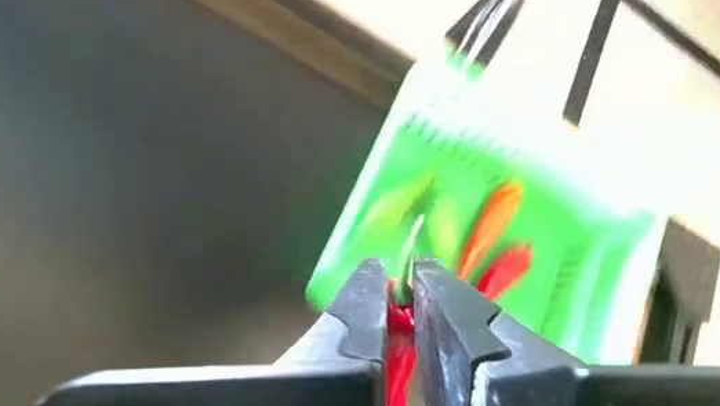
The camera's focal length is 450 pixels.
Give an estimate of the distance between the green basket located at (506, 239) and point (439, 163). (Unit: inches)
2.5 in
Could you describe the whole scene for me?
Dark gripper jaws at the bottom of the view pinch a red pepper by its green stem end. Behind them is a bright green basket with red, orange and yellow-green peppers in it, blurred and partly washed out by strong light. A plain dark grey area fills the left side, and a pale, brightly lit surface is at the upper right.
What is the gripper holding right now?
It is holding a red chili pepper with a green stem.
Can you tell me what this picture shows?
A gripper holds a red pepper, with a bright green basket containing more peppers behind it.
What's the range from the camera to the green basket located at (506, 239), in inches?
10.1 in
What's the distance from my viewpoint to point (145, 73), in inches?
8.4 in
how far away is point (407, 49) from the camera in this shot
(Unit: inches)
9.7 in
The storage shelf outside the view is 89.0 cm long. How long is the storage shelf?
The storage shelf is 89.0 cm long.
